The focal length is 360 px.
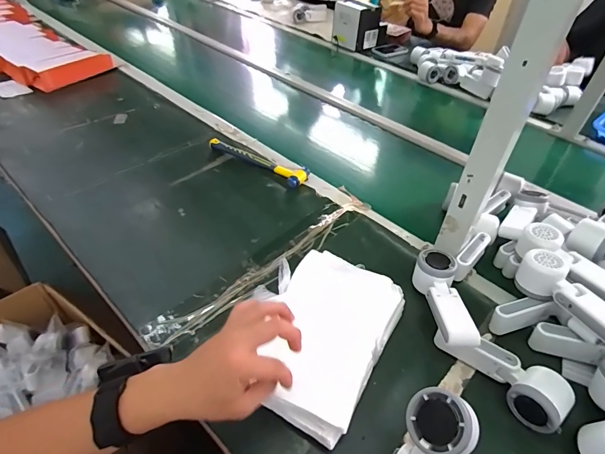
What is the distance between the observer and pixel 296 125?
2.354 metres

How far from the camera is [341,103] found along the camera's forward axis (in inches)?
41.28

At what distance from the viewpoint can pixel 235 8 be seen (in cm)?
173.5

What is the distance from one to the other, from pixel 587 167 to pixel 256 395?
1072 millimetres

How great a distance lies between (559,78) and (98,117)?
52.23 inches

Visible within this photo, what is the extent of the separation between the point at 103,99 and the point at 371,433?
100.5 cm

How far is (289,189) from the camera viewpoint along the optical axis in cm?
74.6

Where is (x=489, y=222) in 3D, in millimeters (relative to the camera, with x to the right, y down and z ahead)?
(327, -7, 611)

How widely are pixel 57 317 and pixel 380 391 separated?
0.864 m

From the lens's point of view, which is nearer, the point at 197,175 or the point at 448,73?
the point at 197,175

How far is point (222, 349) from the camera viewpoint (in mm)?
351

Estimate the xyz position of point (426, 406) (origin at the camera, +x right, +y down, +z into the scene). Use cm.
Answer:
(11.8, 17.0, 33.6)

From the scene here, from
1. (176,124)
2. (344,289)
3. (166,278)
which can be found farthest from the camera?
(176,124)

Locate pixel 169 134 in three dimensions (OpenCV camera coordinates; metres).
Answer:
(-0.308, -0.215, 0.880)

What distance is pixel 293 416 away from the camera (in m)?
0.406

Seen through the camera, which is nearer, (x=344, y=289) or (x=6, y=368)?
(x=344, y=289)

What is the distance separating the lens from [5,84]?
1.018m

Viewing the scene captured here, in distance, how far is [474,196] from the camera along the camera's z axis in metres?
0.492

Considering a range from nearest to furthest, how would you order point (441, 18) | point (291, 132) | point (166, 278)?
point (166, 278), point (441, 18), point (291, 132)

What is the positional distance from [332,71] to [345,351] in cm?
130.3

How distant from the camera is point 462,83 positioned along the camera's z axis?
1.143 meters

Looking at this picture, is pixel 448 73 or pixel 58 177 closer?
pixel 58 177

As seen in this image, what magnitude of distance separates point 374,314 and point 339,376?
0.100 m
